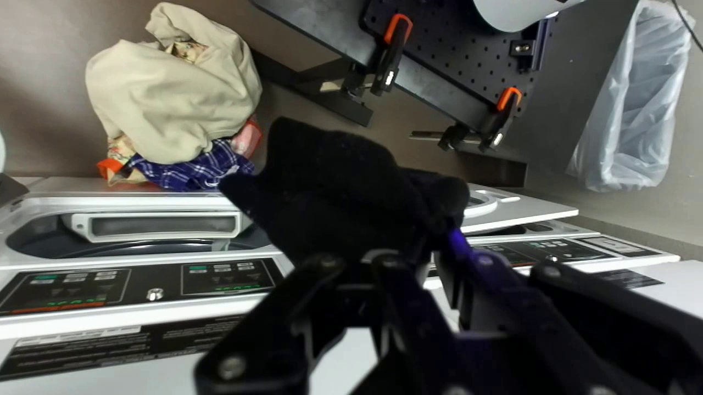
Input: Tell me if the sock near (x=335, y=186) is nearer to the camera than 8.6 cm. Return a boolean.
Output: false
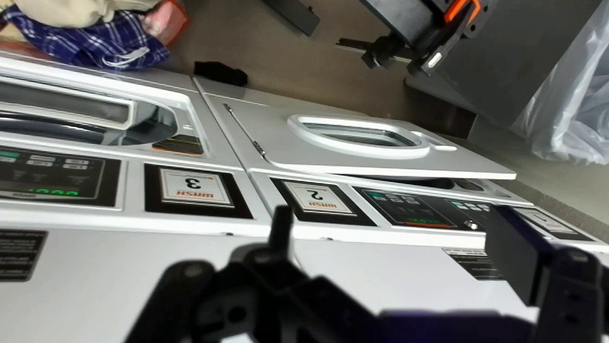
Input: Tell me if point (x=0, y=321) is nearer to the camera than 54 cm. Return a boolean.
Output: true
